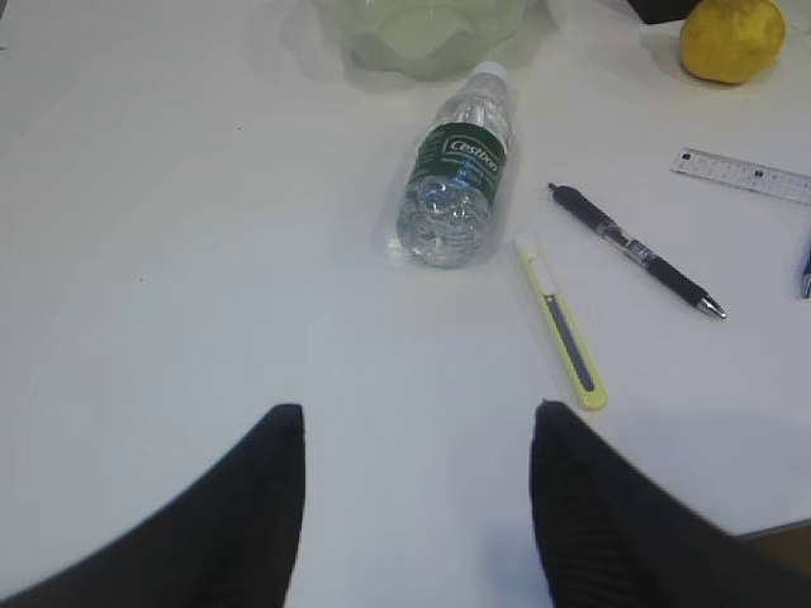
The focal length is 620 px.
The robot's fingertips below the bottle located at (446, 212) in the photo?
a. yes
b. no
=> a
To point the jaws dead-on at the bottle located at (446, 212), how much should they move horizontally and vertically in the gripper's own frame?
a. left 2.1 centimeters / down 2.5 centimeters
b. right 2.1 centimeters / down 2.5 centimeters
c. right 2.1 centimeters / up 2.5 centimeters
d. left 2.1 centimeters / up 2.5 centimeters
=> b
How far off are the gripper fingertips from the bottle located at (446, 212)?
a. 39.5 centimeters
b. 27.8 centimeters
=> b
